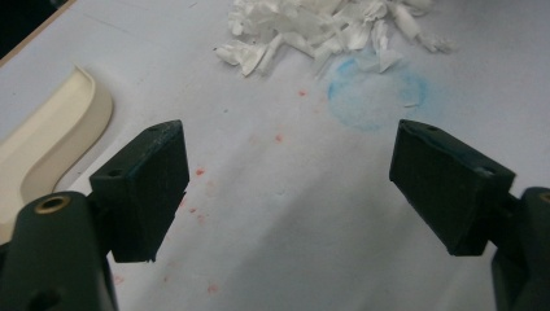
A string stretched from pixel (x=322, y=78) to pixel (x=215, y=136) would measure 67 mm.
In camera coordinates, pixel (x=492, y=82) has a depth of 121 mm.
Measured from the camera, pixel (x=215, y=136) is 158 mm away.
